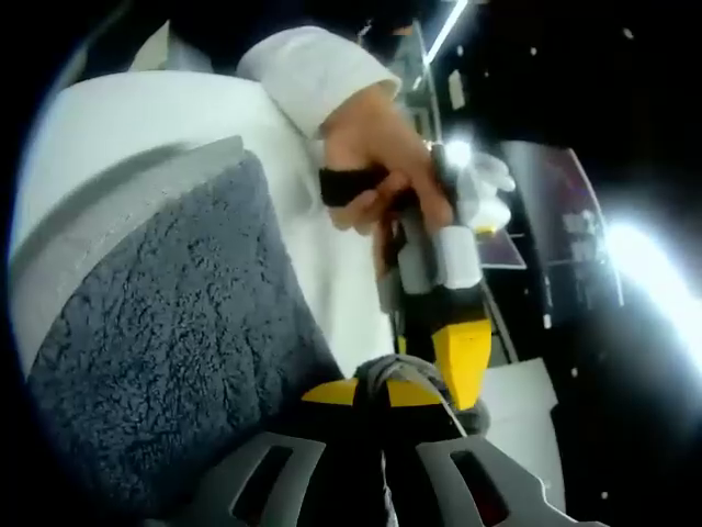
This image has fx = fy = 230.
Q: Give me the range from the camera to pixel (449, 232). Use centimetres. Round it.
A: 12 cm
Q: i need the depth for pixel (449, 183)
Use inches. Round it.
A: 6 in
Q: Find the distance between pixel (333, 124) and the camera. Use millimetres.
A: 145 mm
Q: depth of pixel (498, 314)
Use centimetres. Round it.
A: 358 cm
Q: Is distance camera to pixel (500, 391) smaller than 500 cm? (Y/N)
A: Y
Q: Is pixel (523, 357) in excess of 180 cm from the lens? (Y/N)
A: Y
